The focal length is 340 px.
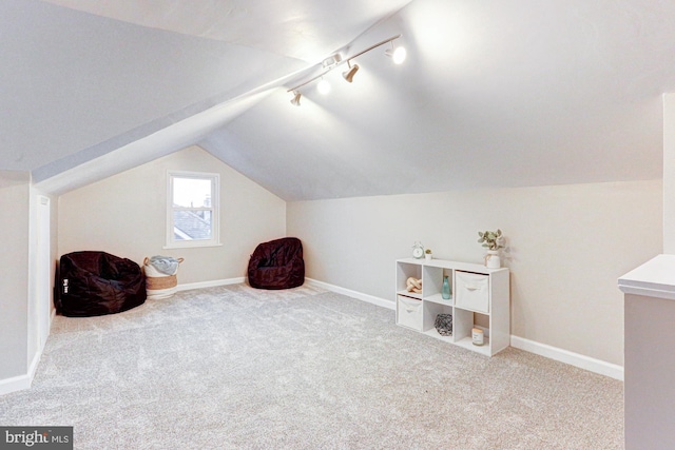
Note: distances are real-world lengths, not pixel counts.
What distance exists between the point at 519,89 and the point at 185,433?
8.99 feet

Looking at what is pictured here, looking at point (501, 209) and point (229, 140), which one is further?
point (229, 140)

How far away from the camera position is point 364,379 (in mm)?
2439

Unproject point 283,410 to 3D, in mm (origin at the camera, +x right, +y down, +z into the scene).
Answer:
(-329, 1124, 2070)

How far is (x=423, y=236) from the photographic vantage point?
12.8ft

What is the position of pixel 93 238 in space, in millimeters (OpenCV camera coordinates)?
(-3329, 187, 4660)

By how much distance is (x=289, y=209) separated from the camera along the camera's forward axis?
20.7 feet

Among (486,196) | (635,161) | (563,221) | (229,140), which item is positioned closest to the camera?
(635,161)

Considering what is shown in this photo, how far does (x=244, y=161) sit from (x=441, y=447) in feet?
15.1

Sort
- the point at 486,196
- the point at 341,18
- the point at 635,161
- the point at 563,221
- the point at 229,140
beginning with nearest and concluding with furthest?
the point at 341,18
the point at 635,161
the point at 563,221
the point at 486,196
the point at 229,140

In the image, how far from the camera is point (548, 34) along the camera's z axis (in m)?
1.70

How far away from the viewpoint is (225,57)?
1.78 m

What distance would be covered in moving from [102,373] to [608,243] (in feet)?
12.7

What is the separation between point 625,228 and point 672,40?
4.51 ft

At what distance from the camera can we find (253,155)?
4918mm

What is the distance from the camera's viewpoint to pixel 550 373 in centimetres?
254

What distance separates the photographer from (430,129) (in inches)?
108

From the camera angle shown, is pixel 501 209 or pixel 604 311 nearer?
pixel 604 311

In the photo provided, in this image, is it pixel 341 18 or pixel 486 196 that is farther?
pixel 486 196

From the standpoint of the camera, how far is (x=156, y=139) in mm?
3090

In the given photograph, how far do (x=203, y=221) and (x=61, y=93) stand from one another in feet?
13.9

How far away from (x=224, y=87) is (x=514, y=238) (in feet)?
8.73

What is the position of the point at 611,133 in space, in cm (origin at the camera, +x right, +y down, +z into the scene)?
(169, -57, 211)
